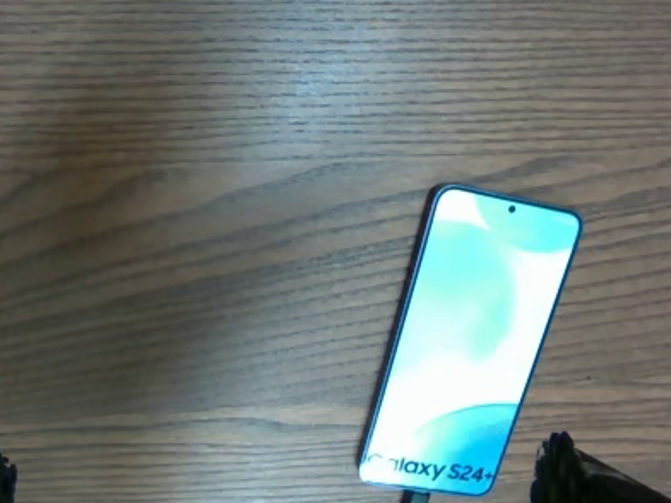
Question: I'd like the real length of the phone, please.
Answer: 158 millimetres or so.

